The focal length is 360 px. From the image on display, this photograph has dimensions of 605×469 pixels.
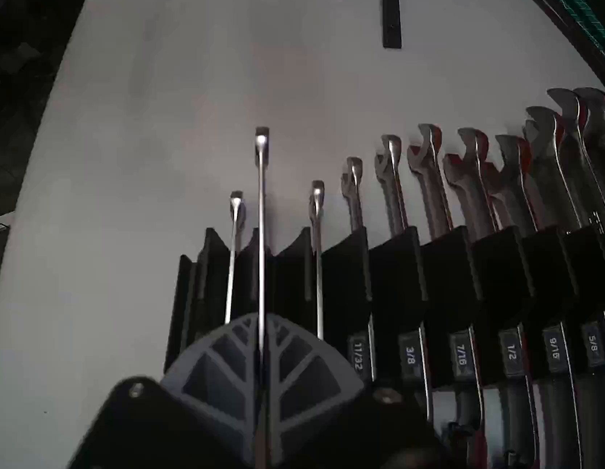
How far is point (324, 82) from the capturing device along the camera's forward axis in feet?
0.72

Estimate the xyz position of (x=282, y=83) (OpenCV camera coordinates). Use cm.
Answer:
(-1.1, -9.6, 21.8)

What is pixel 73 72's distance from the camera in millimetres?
234

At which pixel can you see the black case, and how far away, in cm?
(451, 259), 12.6 cm

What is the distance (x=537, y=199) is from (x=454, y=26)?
0.515 ft

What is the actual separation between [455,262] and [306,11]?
0.747 feet

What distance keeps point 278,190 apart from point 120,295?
9.3cm

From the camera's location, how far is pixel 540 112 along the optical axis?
0.552 feet

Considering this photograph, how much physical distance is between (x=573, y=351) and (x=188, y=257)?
164mm

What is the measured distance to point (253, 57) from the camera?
231mm

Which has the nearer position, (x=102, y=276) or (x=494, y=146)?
(x=102, y=276)

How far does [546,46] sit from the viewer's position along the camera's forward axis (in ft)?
0.78

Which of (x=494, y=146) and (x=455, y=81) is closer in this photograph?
(x=494, y=146)

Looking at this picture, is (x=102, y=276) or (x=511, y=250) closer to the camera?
(x=511, y=250)

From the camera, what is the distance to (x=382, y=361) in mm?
125

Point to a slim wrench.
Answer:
(261,218)

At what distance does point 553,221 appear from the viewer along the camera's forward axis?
0.510 feet

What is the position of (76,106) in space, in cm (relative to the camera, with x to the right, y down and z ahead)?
(-15.5, -8.9, 21.6)

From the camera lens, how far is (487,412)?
0.14 m
